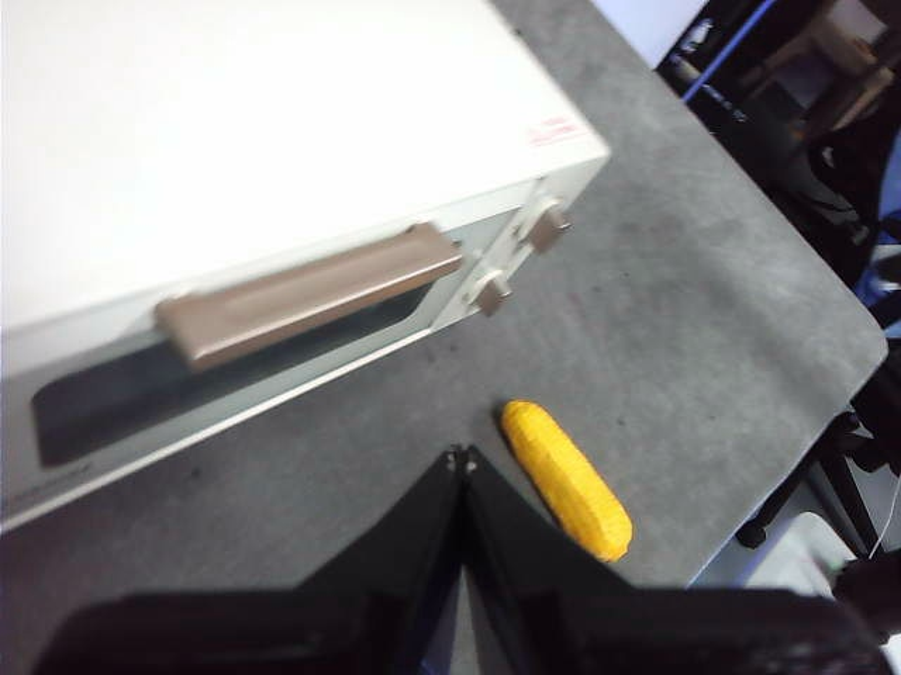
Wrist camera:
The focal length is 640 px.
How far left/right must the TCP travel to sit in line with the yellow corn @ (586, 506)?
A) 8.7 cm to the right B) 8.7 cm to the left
A)
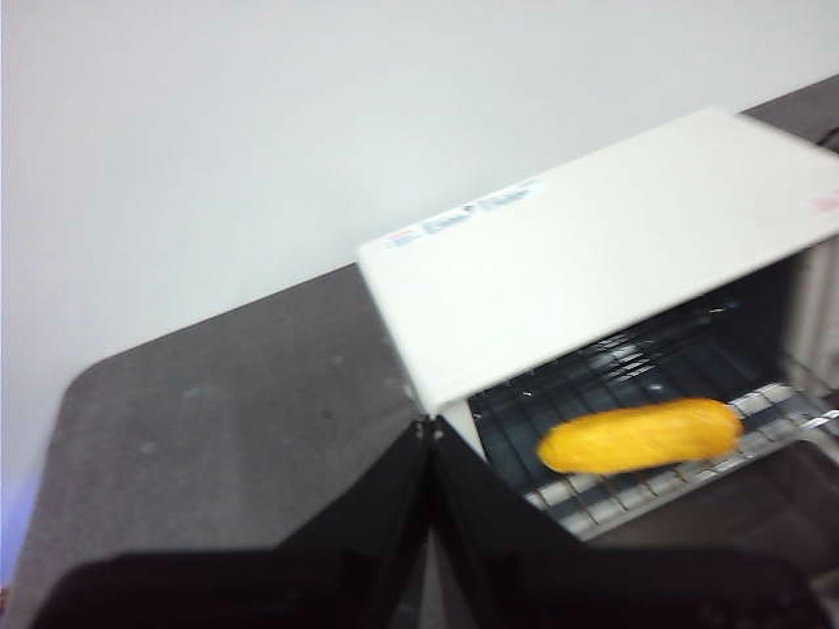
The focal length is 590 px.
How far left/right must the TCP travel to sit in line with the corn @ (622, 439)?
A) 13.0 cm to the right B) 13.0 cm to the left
A)
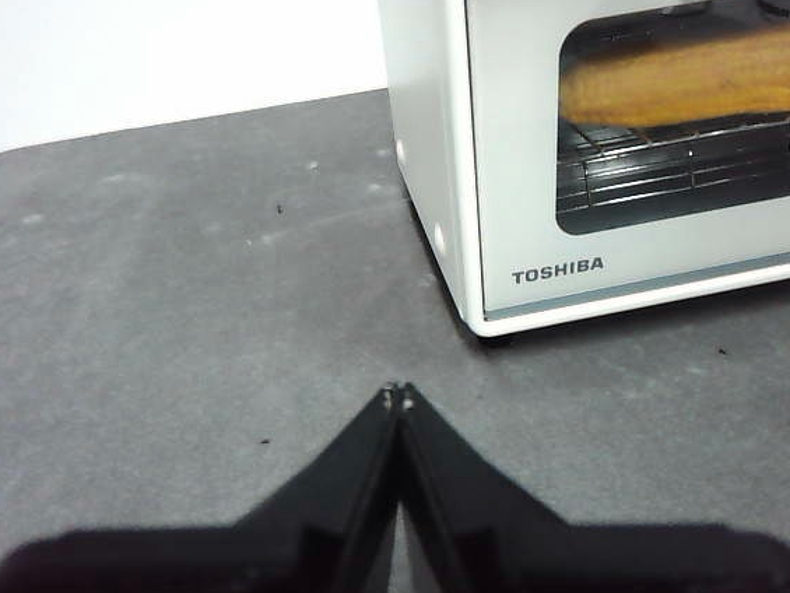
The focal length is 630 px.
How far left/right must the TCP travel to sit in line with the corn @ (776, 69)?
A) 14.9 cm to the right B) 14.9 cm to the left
A)
